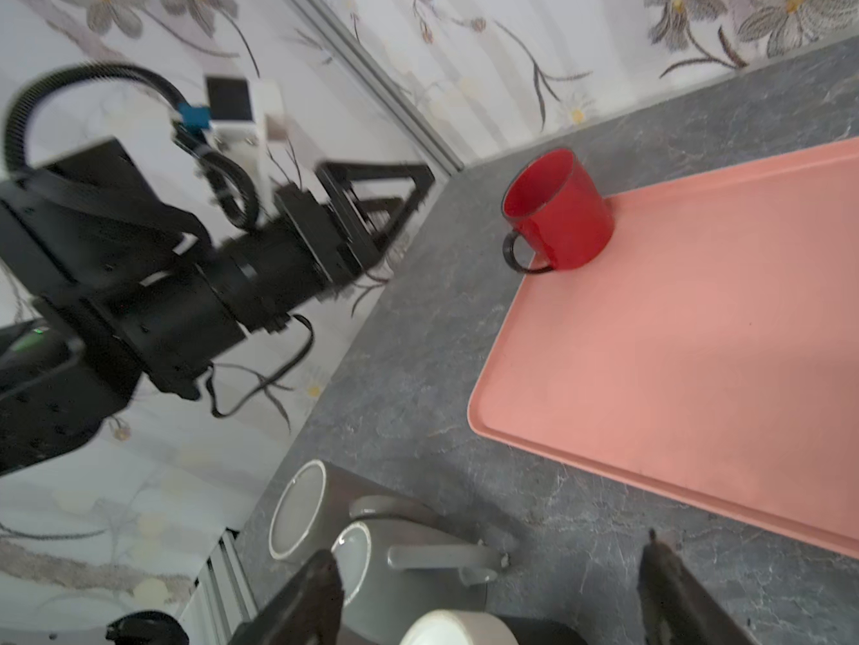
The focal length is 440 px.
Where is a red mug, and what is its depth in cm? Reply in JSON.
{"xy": [554, 207], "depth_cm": 40.1}
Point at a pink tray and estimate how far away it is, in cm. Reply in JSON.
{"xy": [811, 354], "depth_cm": 27.0}
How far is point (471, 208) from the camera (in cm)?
71.6
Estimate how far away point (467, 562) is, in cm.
30.1
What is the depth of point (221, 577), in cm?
62.5
